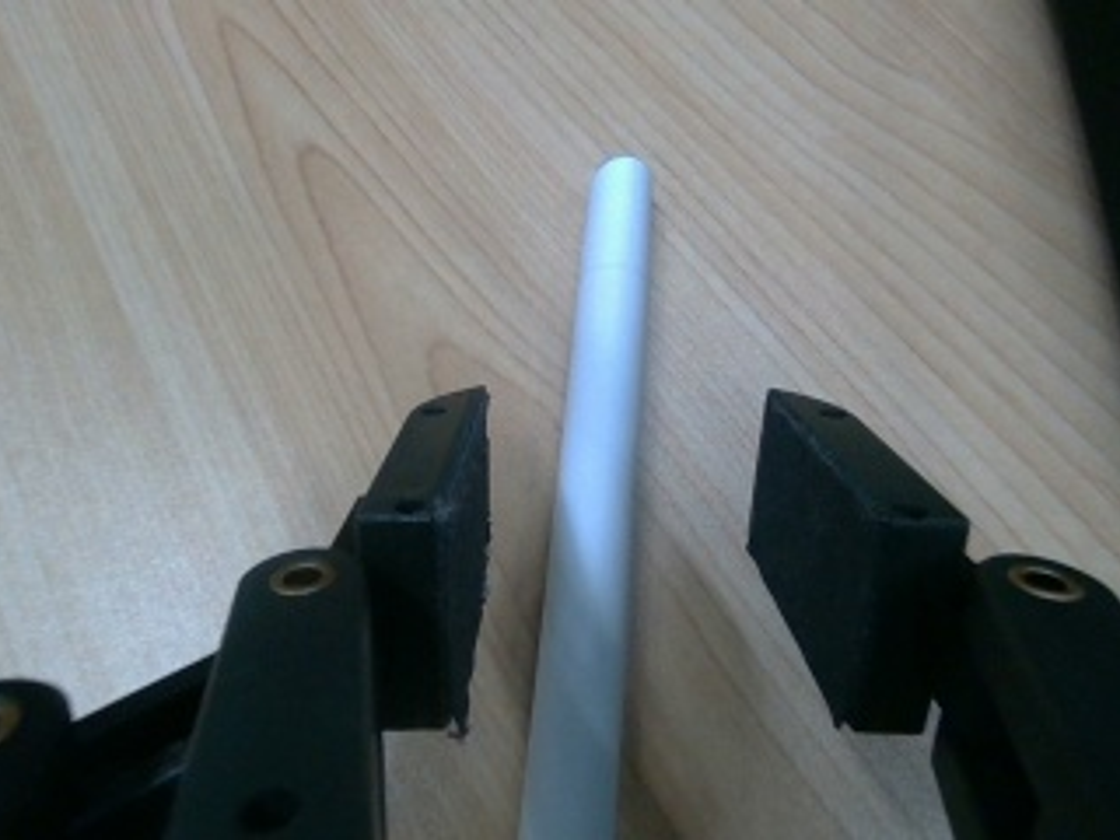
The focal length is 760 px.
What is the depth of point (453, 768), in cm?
10.7
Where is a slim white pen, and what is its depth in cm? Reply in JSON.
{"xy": [596, 474], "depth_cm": 11.9}
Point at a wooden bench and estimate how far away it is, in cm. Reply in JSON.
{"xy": [71, 264], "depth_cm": 14.7}
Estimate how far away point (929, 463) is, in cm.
13.0
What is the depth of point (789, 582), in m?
0.088
